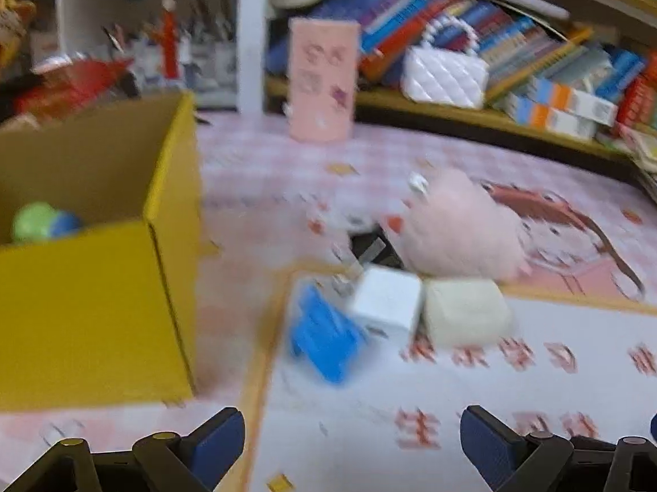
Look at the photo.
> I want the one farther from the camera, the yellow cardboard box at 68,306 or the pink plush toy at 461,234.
The pink plush toy.
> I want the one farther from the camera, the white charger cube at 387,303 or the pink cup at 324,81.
The pink cup.
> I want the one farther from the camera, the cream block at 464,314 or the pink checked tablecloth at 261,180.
The pink checked tablecloth.
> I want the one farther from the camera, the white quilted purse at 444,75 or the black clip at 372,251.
The white quilted purse.
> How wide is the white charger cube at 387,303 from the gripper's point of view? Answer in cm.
Around 4.7 cm.
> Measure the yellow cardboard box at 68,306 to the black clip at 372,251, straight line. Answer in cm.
Around 20.5 cm.
